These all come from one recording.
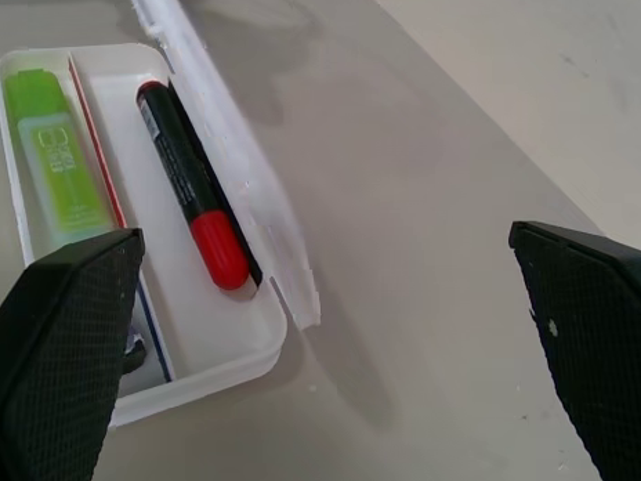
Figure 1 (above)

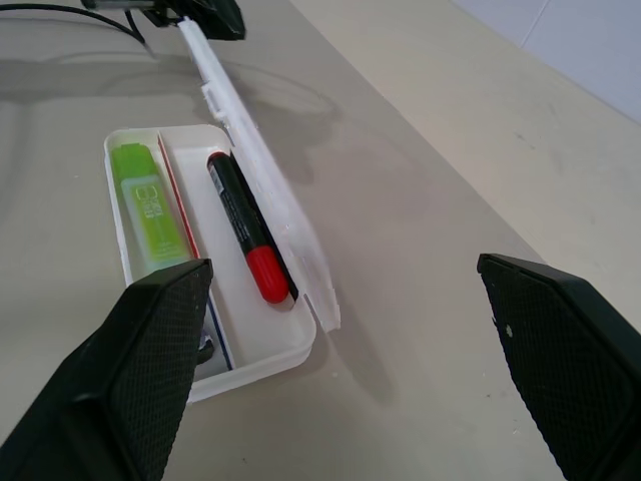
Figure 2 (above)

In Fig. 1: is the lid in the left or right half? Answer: left
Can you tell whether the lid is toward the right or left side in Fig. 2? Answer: left
